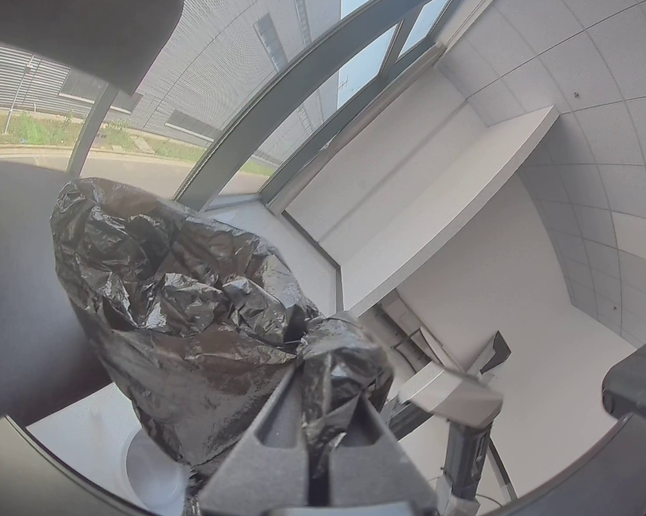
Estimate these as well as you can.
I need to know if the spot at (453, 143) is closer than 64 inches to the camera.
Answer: no
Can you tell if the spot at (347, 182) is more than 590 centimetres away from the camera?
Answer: no
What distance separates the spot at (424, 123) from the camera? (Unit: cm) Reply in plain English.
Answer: The distance from the camera to the spot at (424, 123) is 235.0 centimetres.
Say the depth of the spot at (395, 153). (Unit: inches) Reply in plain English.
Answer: The spot at (395, 153) is at a depth of 98.7 inches.
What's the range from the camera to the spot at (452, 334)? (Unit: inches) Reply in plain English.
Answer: The camera is separated from the spot at (452, 334) by 113.4 inches.
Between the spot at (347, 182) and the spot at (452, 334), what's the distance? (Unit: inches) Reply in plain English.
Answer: The real-world distance between the spot at (347, 182) and the spot at (452, 334) is approximately 99.5 inches.
